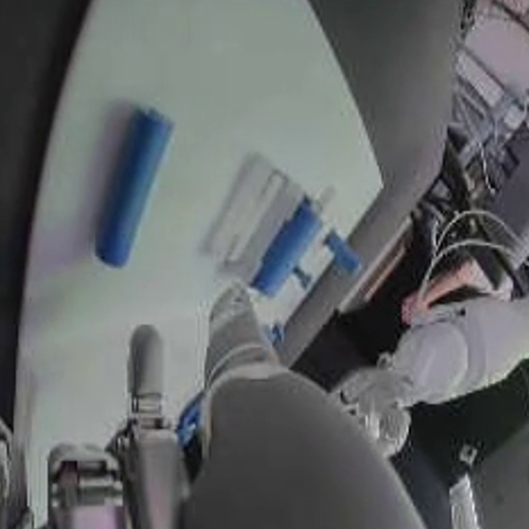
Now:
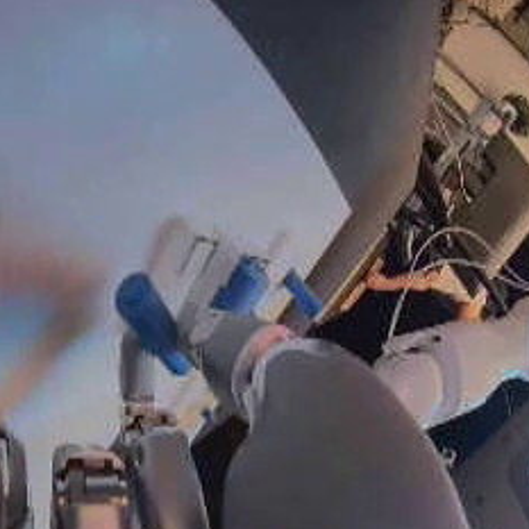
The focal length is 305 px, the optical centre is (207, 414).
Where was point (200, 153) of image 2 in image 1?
[279, 103]
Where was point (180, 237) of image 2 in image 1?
[260, 168]
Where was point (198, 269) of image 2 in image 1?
[271, 199]
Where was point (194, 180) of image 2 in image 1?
[272, 124]
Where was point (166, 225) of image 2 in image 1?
[249, 159]
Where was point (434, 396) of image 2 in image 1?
[459, 365]
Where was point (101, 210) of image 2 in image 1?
[210, 129]
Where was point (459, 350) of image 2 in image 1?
[483, 326]
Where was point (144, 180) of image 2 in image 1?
[241, 114]
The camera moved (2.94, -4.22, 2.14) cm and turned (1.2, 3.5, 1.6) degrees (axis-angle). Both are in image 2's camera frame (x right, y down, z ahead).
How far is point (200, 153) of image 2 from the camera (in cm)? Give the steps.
In image 1: (279, 103)
Lens distortion: too large to triangulate
Depth ≈ 11.0 cm
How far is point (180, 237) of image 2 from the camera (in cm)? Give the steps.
In image 1: (260, 168)
Lens distortion: too large to triangulate
Depth ≈ 13.8 cm
